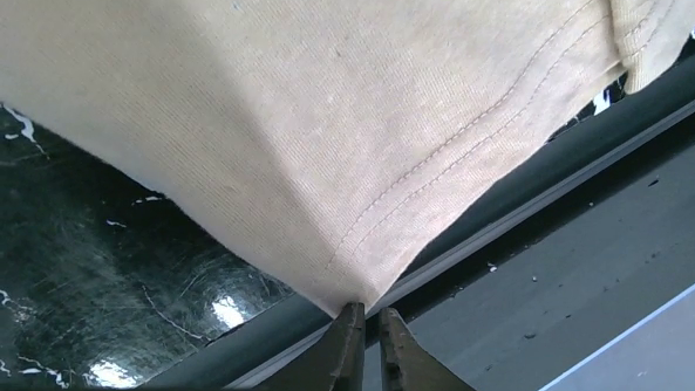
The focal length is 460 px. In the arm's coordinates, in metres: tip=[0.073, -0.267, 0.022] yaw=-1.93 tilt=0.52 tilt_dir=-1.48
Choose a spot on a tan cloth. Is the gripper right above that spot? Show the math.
Tan cloth: pixel (324, 116)
Spot straight below the gripper: (364, 308)
Gap right in the image: about -0.010 m
Gap up in the image: about 0.066 m
Image right, in the arm's axes = (cos(yaw), sin(yaw)) = (cos(-1.93), sin(-1.93)) = (-0.352, -0.936)
Image up, in the arm's axes = (-sin(yaw), cos(yaw)) = (0.936, -0.352)
Move = gap right * image right + gap up * image up = -0.010 * (-0.352, -0.936) + 0.066 * (0.936, -0.352) = (0.065, -0.014) m
Goal = tip + move = (0.073, -0.267) + (0.065, -0.014) = (0.138, -0.281) m
Distance to move = sqrt(0.065^2 + (-0.014)^2) = 0.066 m
Lined up (within 0.02 m)? 0.066 >= 0.02, so no
